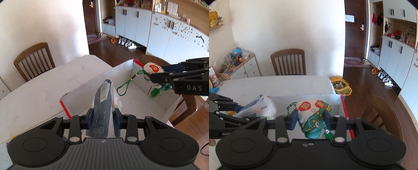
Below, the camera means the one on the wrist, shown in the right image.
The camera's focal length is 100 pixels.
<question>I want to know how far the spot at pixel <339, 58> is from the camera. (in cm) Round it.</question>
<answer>125 cm</answer>
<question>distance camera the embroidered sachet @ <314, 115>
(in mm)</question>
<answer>127 mm</answer>
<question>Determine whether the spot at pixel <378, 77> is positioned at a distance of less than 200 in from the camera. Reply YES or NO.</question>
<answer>YES</answer>
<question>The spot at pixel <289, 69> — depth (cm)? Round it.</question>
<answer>131 cm</answer>
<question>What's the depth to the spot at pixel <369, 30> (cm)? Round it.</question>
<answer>201 cm</answer>
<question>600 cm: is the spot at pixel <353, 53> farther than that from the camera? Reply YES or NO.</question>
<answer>NO</answer>
